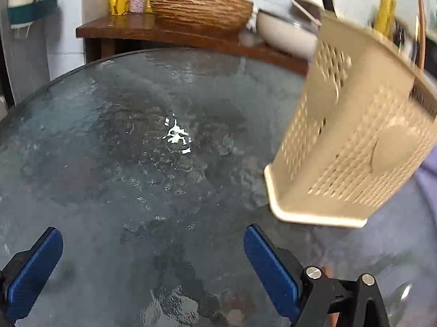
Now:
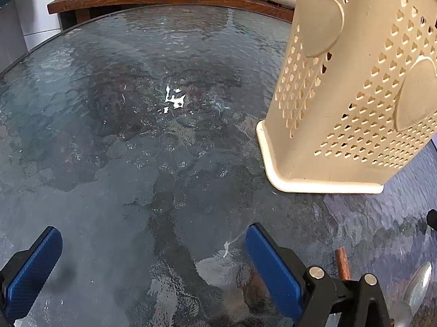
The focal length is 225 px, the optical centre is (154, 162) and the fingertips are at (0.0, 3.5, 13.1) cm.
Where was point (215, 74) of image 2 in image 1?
[225, 116]
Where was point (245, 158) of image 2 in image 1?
[251, 192]
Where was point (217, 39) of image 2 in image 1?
[229, 84]
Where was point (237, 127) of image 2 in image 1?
[243, 166]
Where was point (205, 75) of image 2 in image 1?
[215, 116]
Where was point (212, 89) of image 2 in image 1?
[221, 129]
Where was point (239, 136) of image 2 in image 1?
[245, 174]
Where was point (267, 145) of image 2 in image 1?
[272, 183]
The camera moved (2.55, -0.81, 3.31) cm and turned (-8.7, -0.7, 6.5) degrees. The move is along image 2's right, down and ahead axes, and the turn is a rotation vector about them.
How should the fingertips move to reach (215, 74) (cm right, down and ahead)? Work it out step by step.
Match in image 1: (225, 116)
Lens distortion: too large to triangulate
Depth ≈ 20.9 cm
Right of the camera ≈ 6.2 cm
Down from the camera ≈ -8.9 cm
From the fingertips = (right, down, depth) − fingertips = (6.2, -8.9, 20.9) − (0.0, 3.5, 13.1) = (6.2, -12.4, 7.8) cm
Between the fingers? no
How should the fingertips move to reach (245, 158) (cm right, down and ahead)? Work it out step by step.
Match in image 1: (251, 192)
Lens distortion: too large to triangulate
Depth ≈ 14.5 cm
Right of the camera ≈ 6.2 cm
Down from the camera ≈ -0.3 cm
From the fingertips = (right, down, depth) − fingertips = (6.2, -0.3, 14.5) − (0.0, 3.5, 13.1) = (6.2, -3.8, 1.4) cm
Between the fingers? no
